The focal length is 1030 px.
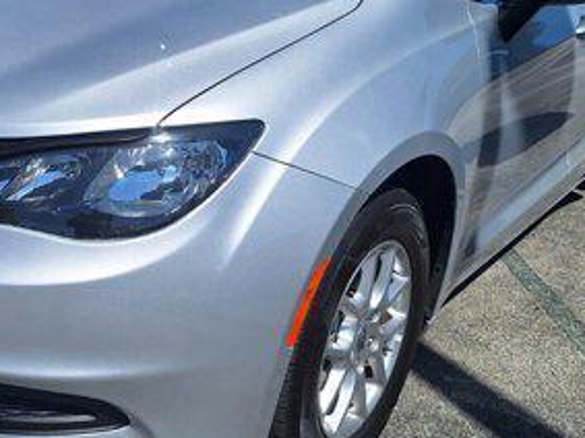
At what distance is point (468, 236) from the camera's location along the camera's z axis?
3048mm

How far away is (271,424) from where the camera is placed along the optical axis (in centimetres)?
227

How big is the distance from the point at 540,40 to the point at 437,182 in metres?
0.80

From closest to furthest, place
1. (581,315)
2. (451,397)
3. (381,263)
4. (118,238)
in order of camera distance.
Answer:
(118,238), (381,263), (451,397), (581,315)

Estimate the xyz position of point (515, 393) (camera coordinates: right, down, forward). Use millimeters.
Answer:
(681, 532, 3305)

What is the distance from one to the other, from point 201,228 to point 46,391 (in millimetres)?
429

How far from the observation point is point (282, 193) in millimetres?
2054

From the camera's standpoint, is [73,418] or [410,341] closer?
[73,418]

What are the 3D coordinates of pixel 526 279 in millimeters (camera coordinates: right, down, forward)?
(914, 234, 4196)

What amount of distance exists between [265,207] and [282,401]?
47cm

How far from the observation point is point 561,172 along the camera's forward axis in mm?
3875

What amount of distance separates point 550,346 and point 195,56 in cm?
200

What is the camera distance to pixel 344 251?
2.26 metres

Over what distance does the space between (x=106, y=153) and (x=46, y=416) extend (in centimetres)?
53

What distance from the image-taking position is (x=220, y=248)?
1.97 metres

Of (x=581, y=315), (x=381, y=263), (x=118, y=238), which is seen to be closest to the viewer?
(x=118, y=238)

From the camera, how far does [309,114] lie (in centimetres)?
215

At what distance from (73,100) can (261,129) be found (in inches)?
15.0

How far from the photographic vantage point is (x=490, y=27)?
2.91 meters

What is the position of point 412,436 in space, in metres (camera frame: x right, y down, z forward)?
(0.33, 0.61, 2.99)

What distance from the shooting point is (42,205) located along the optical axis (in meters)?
1.93

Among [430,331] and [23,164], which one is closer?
[23,164]

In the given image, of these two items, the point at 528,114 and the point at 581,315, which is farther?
the point at 581,315
